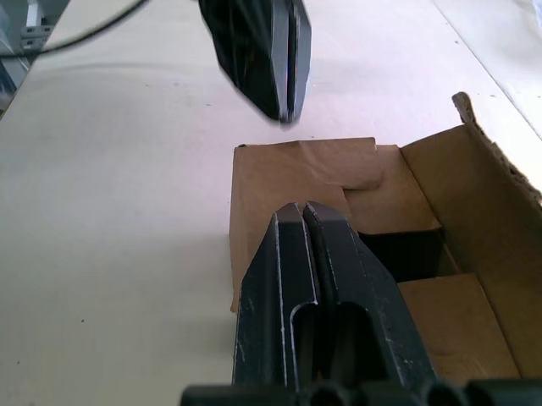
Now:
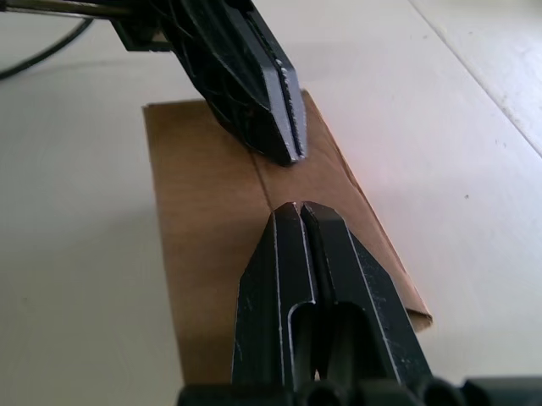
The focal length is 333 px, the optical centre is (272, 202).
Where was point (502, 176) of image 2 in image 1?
out of view
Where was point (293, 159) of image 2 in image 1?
moved
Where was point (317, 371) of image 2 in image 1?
on the gripper
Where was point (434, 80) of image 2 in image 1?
[502, 138]
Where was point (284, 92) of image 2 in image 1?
moved
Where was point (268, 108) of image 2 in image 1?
moved
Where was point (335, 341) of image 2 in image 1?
on the gripper
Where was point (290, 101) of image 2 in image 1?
moved
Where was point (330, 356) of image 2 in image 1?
on the gripper
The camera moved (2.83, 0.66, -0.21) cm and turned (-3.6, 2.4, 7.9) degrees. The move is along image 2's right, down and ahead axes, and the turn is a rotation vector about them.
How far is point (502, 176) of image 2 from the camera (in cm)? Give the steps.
In image 1: out of view, so can't triangulate
Depth by eye ≈ 20.2 cm
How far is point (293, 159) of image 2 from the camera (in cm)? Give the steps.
In image 1: it moved, so can't triangulate
Depth by eye ≈ 11.8 cm
